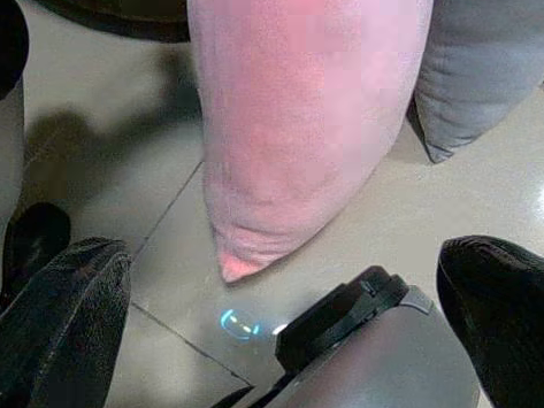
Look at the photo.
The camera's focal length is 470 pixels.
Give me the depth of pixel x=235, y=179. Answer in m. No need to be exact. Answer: About 0.36 m.
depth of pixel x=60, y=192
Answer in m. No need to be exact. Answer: I'd estimate 0.55 m.
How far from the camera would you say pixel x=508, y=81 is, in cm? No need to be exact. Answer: I'd say 44 cm.
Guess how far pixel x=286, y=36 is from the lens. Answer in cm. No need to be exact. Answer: About 28 cm from the camera.
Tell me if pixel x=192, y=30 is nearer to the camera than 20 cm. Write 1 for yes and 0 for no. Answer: 0
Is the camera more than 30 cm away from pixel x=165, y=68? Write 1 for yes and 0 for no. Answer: 1
